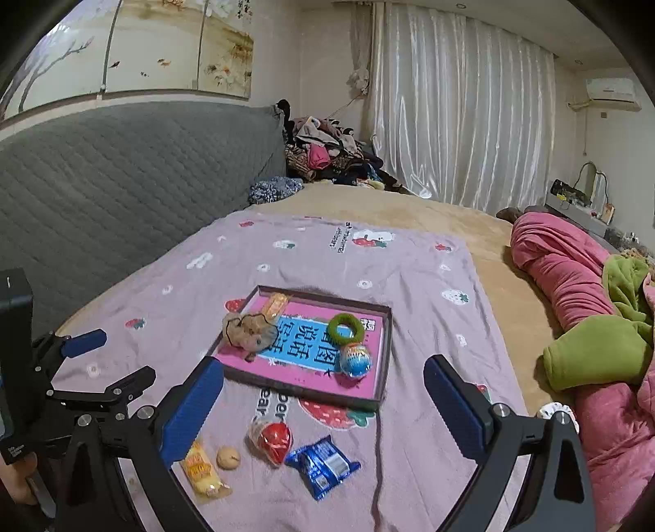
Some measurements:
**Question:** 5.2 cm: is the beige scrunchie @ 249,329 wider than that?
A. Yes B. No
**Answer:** A

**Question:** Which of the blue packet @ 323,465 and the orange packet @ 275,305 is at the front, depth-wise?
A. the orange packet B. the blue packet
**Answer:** B

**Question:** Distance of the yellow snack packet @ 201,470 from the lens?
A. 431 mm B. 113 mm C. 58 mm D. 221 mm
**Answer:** D

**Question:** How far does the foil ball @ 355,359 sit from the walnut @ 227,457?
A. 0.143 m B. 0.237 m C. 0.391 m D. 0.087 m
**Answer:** B

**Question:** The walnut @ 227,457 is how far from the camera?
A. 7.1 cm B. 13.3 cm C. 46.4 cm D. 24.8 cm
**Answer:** D

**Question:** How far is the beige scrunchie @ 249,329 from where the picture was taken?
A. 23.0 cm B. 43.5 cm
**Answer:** B

